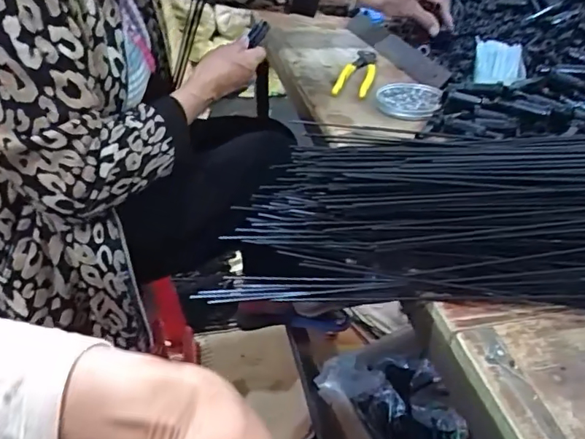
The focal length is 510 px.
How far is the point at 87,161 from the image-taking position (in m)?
0.531

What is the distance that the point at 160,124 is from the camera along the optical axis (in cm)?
60.1

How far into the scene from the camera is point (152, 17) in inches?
29.46

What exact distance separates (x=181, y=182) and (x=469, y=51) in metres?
0.458

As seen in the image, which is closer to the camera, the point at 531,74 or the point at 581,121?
the point at 581,121

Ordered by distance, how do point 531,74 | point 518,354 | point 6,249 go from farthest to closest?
point 531,74 → point 6,249 → point 518,354

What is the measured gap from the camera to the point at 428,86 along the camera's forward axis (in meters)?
0.698

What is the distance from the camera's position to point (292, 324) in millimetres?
1092

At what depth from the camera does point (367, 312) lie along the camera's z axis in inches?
51.88

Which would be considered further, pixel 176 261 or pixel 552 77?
pixel 176 261

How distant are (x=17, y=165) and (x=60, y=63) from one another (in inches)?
4.29

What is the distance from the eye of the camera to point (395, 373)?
3.263ft

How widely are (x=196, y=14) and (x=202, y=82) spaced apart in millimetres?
1540

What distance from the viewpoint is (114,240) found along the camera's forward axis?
0.618 meters

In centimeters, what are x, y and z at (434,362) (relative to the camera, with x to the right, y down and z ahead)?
(26.7, 26.9, 96.2)

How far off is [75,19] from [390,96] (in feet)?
1.278

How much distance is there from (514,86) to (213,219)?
429 millimetres

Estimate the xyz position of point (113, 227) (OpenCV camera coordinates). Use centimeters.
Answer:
(-21.7, 1.0, 61.9)

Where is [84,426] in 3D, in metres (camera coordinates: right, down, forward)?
(-0.111, 0.110, 0.272)

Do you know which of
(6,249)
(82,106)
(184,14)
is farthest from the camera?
(184,14)

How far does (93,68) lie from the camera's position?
55.2cm

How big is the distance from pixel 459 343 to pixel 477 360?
18 mm

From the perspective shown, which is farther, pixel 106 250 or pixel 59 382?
pixel 106 250
